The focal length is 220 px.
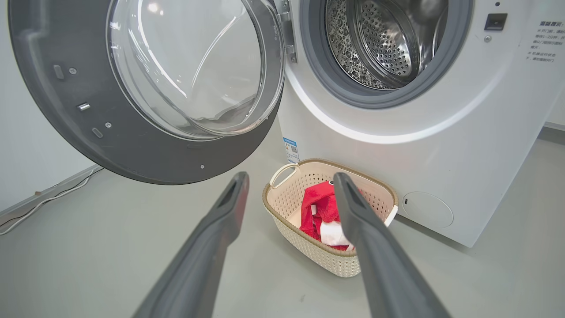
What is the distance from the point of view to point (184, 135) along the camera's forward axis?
1.214 feet

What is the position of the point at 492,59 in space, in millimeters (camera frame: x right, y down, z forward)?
(300, -165, 289)

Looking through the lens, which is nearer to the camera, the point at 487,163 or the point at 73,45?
the point at 73,45

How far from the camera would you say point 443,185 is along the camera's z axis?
0.44m

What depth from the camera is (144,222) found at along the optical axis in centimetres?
74.7

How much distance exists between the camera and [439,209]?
0.47 meters

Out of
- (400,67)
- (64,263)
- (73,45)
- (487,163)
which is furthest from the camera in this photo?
(64,263)

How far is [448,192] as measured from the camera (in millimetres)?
435

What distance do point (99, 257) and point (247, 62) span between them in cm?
72.4

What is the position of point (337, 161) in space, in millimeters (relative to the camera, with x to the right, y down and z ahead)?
(160, -41, 612)

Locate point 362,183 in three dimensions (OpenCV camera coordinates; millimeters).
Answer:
(205, 21, 547)

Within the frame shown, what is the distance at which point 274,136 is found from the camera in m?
1.07

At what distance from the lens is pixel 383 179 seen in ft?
1.76

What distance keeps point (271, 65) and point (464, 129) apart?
1.326 feet

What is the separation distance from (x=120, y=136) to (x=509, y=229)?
2.658ft

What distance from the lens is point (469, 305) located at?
1.280 feet

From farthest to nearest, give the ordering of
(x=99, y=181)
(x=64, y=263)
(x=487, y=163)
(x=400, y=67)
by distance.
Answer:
(x=99, y=181), (x=64, y=263), (x=400, y=67), (x=487, y=163)

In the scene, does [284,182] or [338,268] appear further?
[284,182]

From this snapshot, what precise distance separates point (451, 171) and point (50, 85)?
0.63m

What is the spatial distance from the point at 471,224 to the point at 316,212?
1.069 feet

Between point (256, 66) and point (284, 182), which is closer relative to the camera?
point (256, 66)

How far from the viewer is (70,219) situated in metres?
0.85

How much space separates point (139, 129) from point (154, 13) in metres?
0.17
